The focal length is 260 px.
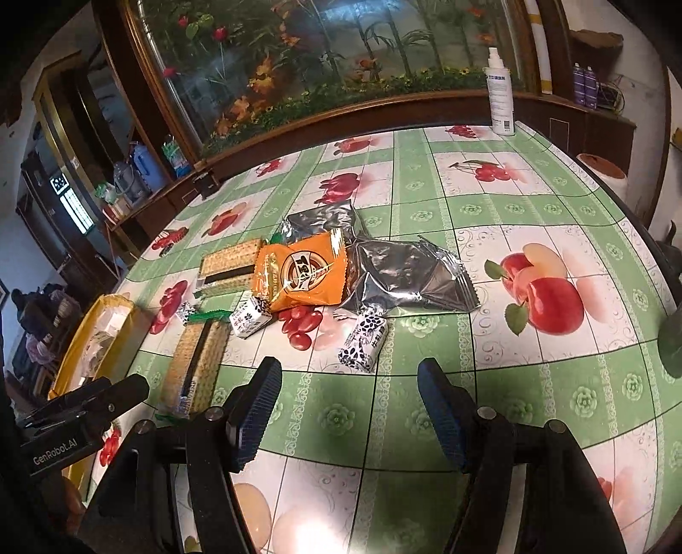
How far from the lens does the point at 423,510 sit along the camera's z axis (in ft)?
0.312

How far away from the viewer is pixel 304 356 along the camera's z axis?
7.06 inches

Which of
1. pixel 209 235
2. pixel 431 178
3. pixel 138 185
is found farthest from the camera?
pixel 138 185

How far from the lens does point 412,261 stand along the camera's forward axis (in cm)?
18.0

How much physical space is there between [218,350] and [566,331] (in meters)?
0.263

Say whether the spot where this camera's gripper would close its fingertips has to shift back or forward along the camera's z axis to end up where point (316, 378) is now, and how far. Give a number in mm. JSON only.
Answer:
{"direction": "forward", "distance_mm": 36}

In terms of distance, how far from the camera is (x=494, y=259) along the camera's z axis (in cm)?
18.5

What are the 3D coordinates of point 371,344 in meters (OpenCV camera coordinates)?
(0.014, 0.030, 0.157)

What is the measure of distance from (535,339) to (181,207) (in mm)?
1661

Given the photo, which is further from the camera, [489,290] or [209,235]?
[209,235]

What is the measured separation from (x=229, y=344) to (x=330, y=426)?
11.8 centimetres

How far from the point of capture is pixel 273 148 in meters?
1.099

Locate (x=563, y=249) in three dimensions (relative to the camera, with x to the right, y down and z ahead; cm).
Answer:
(18.8, -3.9, 16.9)

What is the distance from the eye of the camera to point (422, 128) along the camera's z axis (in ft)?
1.436

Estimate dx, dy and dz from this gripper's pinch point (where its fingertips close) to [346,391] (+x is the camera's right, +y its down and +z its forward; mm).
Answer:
(-2, 24, 25)

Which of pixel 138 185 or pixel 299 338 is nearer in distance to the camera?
pixel 299 338

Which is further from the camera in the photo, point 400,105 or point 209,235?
point 400,105

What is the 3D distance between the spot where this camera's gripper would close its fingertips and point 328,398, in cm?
4.0

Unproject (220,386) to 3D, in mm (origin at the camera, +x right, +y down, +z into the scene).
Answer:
(-101, 73, 181)

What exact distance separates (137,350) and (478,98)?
1337 millimetres

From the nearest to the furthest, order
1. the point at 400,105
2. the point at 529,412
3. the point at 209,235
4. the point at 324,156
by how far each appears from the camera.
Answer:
the point at 529,412
the point at 209,235
the point at 324,156
the point at 400,105

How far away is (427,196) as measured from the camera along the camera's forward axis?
0.269m

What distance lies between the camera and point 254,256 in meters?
0.236

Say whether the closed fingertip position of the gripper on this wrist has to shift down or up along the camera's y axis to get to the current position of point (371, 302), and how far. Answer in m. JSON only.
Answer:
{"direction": "up", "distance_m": 0.031}

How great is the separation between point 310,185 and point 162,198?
4.415 feet

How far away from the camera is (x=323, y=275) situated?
202 millimetres

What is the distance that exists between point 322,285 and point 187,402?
0.455 feet
